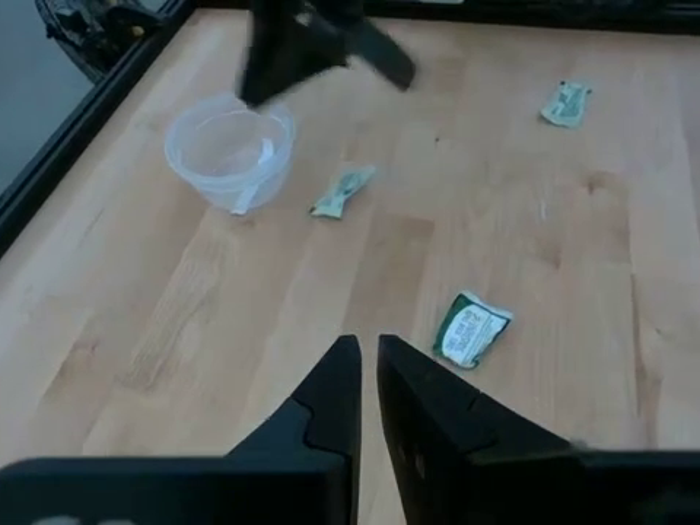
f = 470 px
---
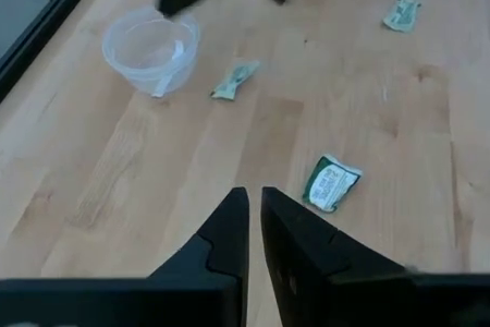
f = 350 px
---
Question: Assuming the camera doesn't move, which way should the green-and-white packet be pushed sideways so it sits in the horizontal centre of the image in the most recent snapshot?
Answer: left

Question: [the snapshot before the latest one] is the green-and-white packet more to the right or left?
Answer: right

